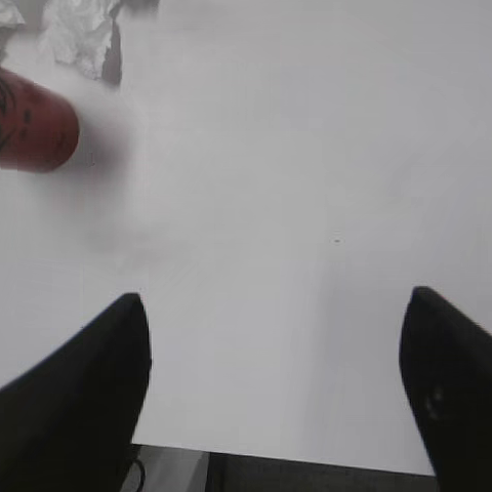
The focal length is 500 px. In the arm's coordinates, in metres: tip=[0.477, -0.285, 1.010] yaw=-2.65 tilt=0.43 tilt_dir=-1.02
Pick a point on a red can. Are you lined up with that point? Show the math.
Red can: at (3, 123)
Where the gripper would land: (279, 264)
Gap right in the image ≈ -0.133 m
Gap up in the image ≈ 0.077 m
Image right, in the arm's axes = (cos(yaw), sin(yaw)) = (cos(-2.65), sin(-2.65)) = (-0.882, -0.472)
Image up, in the arm's axes = (-sin(yaw), cos(yaw)) = (0.472, -0.882)
Move = gap right * image right + gap up * image up = -0.133 * (-0.882, -0.472) + 0.077 * (0.472, -0.882) = (0.154, -0.005) m
Target = tip + move = (0.477, -0.285) + (0.154, -0.005) = (0.631, -0.290) m
Distance to move = sqrt(0.154^2 + (-0.005)^2) = 0.154 m
Lined up (within 0.02 m)? 0.154 >= 0.02, so no
